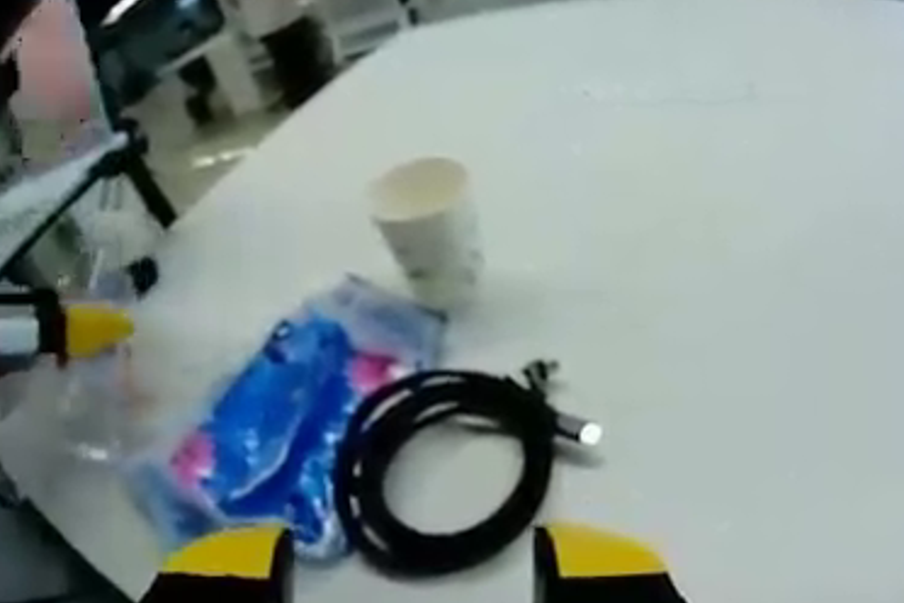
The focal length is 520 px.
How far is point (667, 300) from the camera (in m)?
0.271
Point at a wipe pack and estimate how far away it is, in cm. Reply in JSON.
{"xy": [263, 424], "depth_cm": 27.1}
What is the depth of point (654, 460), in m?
0.205
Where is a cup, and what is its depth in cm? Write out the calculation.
Position in the image: (426, 227)
Endpoints: (388, 243), (478, 225)
Size in the image = √((478 - 388)² + (243 - 225)²) = 92 px
Actual size ≈ 5.3 cm
Distance = focal length × actual size / size in the image = 520 × 5.3 / 92 = 30.0 cm
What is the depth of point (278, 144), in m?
0.747
